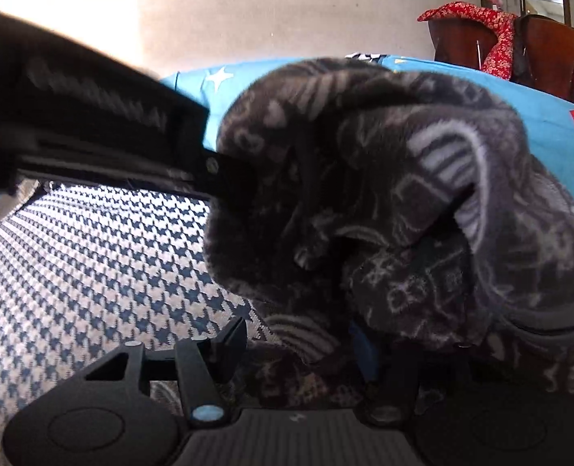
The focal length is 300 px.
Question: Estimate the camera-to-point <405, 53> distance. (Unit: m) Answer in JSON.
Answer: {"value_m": 1.115}

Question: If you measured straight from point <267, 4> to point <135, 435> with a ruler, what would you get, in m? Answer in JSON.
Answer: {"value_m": 1.125}

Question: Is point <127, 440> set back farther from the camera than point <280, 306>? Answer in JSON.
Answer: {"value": false}

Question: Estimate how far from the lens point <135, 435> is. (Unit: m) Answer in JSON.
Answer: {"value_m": 0.043}

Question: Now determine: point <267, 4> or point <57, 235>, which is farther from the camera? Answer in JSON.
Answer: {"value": "point <267, 4>"}

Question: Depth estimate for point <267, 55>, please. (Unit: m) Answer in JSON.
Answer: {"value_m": 0.906}

